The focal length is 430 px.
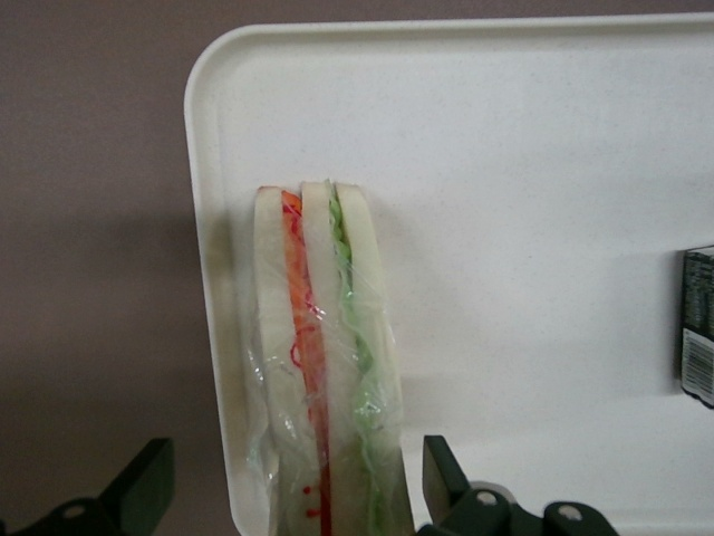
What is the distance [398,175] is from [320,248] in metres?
0.056

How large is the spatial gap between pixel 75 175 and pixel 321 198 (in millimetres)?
117

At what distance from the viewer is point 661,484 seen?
0.237 meters

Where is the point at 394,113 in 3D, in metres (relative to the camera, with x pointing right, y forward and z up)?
(0.015, 0.191, 0.071)

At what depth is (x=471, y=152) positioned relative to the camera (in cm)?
19.5

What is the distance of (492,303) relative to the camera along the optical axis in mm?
212

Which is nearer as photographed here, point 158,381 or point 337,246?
point 337,246

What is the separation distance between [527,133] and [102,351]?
23.3 cm

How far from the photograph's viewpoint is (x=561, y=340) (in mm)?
217

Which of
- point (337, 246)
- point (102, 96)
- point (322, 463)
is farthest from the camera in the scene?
point (102, 96)

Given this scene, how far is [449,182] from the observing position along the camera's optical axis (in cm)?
19.8

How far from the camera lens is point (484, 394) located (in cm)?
22.3

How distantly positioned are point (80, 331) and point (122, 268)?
41mm

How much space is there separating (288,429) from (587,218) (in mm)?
164

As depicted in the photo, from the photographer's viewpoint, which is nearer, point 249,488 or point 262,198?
point 262,198

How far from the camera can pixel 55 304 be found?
215mm

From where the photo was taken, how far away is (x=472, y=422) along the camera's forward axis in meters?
0.227

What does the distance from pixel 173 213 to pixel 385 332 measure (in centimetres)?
11.9

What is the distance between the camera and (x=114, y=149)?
19.7 centimetres

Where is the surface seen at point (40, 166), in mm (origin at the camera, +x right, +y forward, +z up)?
(-148, 199, 49)

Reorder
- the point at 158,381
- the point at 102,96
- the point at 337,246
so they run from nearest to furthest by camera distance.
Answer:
the point at 337,246
the point at 102,96
the point at 158,381

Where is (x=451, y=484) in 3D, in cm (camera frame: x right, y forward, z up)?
(2.5, 11.6, -5.7)

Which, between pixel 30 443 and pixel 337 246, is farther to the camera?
pixel 30 443
